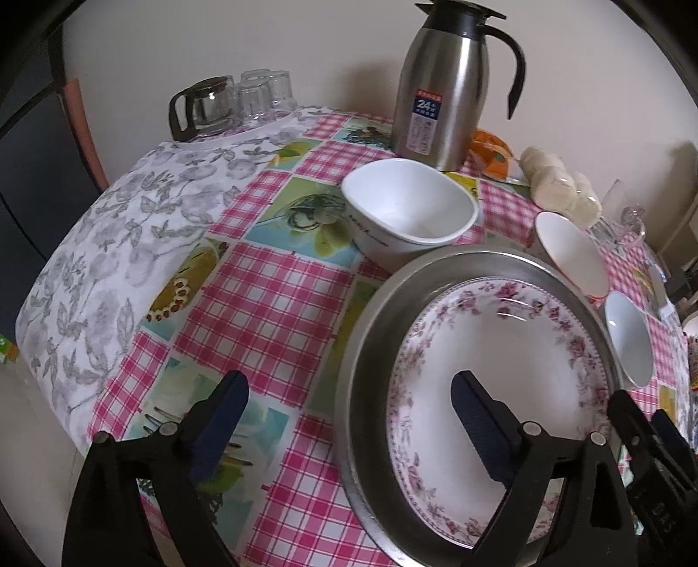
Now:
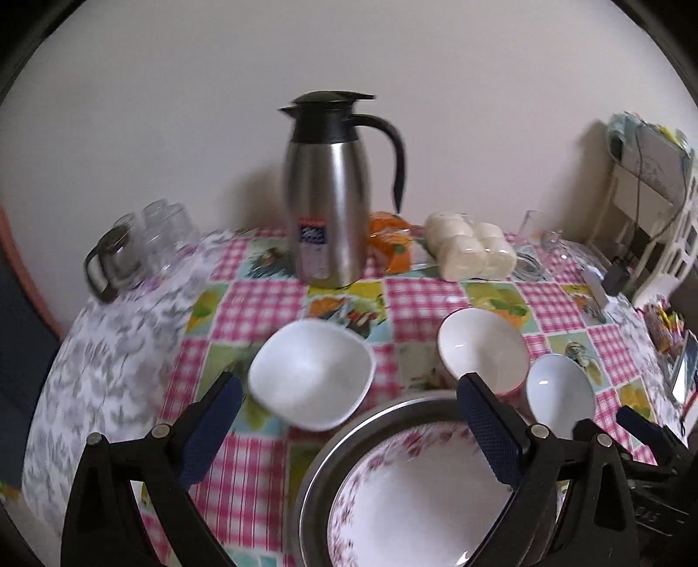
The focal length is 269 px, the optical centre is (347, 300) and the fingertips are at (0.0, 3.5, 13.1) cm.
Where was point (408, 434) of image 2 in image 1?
[505, 282]
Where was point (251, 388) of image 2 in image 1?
[344, 195]
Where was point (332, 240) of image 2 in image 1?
[442, 121]
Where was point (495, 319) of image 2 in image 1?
[584, 239]
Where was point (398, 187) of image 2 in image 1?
[513, 95]
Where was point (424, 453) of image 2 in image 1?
[511, 319]
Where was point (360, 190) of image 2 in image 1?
[478, 89]
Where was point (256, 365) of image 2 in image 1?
[351, 178]
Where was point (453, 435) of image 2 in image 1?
[544, 308]
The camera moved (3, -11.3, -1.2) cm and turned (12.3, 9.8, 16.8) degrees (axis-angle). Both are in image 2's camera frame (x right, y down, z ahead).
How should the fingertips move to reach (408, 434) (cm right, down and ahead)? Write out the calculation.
In image 1: (505, 282)
Lens distortion: too large to triangulate
Depth by eye ~ 19.8 cm
Right of the camera ~ 5.0 cm
Down from the camera ~ 11.0 cm
Offset = (right, down, depth) - fingertips = (5.0, 11.0, 19.8) - (0.0, 3.5, 13.1) = (5.0, 7.5, 6.7) cm
Between the fingers? no
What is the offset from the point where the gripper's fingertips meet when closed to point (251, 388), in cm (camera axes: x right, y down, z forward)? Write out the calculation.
In image 1: (344, 195)
Lens distortion: too large to triangulate
Depth by eye ~ 21.9 cm
Right of the camera ~ -8.5 cm
Down from the camera ~ 7.9 cm
Offset = (right, down, depth) - fingertips = (-8.5, 7.9, 21.9) - (0.0, 3.5, 13.1) = (-8.5, 4.4, 8.8) cm
Between the fingers? no
